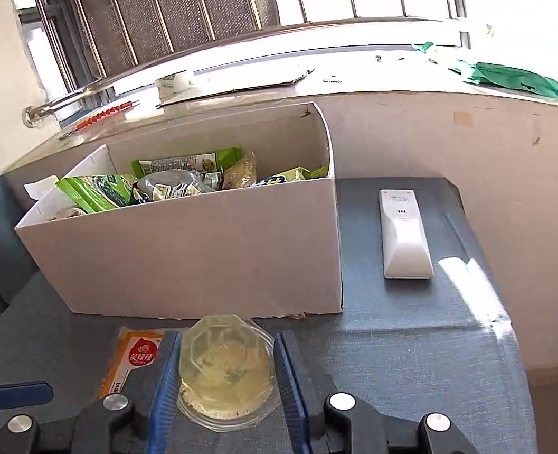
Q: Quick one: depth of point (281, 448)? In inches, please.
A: Approximately 6.7 in.
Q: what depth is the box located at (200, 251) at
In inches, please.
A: That's 8.9 in.
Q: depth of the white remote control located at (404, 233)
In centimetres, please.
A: 28.9 cm from the camera.
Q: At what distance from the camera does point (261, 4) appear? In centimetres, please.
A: The camera is 70.3 cm from point (261, 4).
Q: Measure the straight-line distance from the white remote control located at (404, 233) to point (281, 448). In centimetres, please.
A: 21.0 cm
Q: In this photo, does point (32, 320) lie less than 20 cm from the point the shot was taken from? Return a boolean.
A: False
